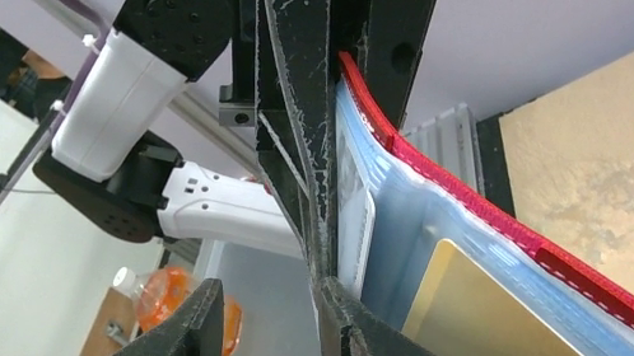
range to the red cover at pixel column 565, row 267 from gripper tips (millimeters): 80
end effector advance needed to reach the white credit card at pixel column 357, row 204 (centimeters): 1
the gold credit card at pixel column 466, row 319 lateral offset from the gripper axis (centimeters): right by 5
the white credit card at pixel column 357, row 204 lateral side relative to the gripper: right
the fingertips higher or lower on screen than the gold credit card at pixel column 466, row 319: higher
